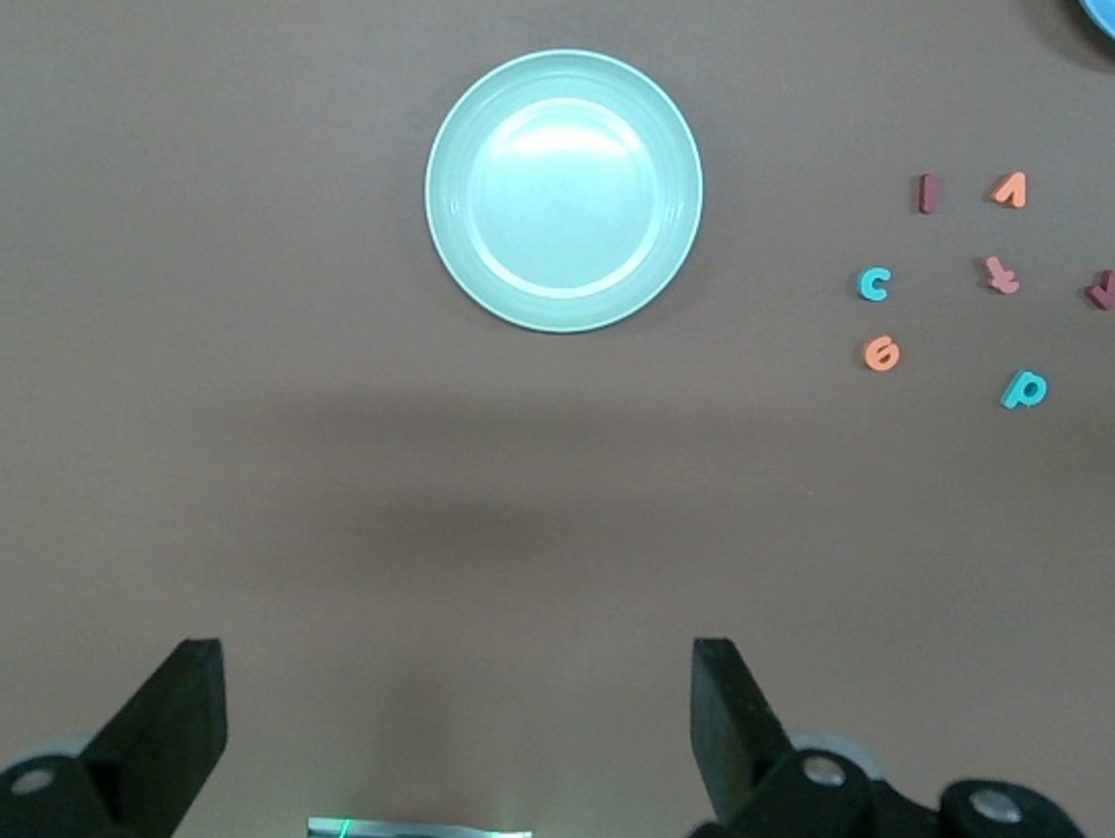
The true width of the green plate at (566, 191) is 19.7 centimetres.
